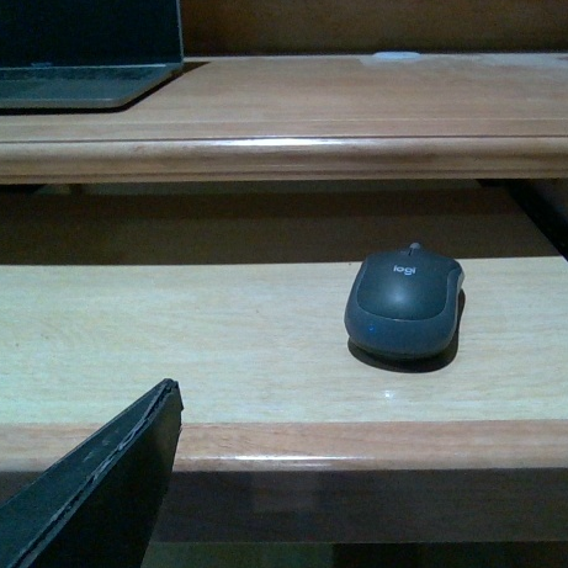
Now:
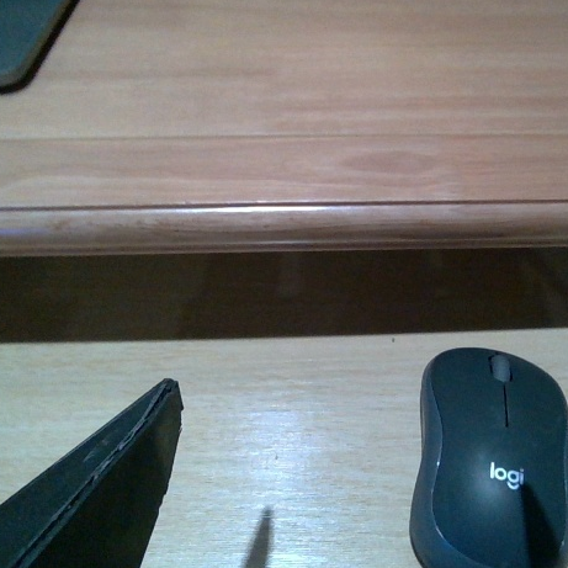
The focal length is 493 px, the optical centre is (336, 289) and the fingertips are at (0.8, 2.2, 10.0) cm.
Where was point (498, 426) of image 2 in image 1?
[403, 254]
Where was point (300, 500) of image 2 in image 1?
[271, 328]
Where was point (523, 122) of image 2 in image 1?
[426, 114]
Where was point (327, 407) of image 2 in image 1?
[297, 291]
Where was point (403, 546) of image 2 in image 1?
[342, 348]
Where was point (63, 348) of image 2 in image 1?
[116, 267]
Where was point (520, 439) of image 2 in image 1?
[417, 259]
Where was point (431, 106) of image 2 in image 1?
[369, 113]
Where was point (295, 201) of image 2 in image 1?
[276, 136]
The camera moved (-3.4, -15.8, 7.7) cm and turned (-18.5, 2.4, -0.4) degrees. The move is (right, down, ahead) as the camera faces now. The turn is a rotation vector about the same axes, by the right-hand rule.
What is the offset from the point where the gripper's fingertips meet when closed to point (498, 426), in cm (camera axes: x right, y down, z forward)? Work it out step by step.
Match in image 1: (403, 254)
Lens distortion: small
With the camera's turn undone = (403, 254) rotated by (18.5, -2.4, 0.4) degrees = (387, 85)
Shift in y = 85 − 426 = -341 px
Pixels from centre = 85 − 289 = -204 px
Depth = (focal length × move down − pixels from centre × move ahead) / shift = (493 × (-15.8) − (-204) × 7.7) / (-341) = (-7789.4 − (-1570.8)) / (-341) = -6218.6 / (-341) = 18.2 cm
Right of the camera = (x − centre x) × depth / focal length = (498 − 336) × 18.2 / 493 = 6.0 cm
Down from the camera = (y − centre y) × depth / focal length = (426 − 289) × 18.2 / 493 = 5.1 cm
From the fingertips = (right, down, depth) − fingertips = (6.0, 5.1, 18.2) − (0.8, 2.2, 10.0) = (5.2, 2.9, 8.2) cm
Between the fingers? no
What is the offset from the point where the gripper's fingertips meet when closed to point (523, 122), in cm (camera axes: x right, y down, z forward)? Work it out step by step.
Match in image 1: (426, 114)
Lens distortion: small
With the camera's turn undone = (426, 114) rotated by (18.5, -2.4, 0.4) degrees = (422, -94)
Shift in y = -94 − 122 = -216 px
Pixels from centre = -94 − 289 = -383 px
Depth = (focal length × move down − pixels from centre × move ahead) / shift = (493 × (-15.8) − (-383) × 7.7) / (-216) = (-7789.4 − (-2949.1)) / (-216) = -4840.3 / (-216) = 22.4 cm
Right of the camera = (x − centre x) × depth / focal length = (523 − 336) × 22.4 / 493 = 8.5 cm
Down from the camera = (y − centre y) × depth / focal length = (122 − 289) × 22.4 / 493 = -7.6 cm
From the fingertips = (right, down, depth) − fingertips = (8.5, -7.6, 22.4) − (0.8, 2.2, 10.0) = (7.7, -9.8, 12.4) cm
Between the fingers? no
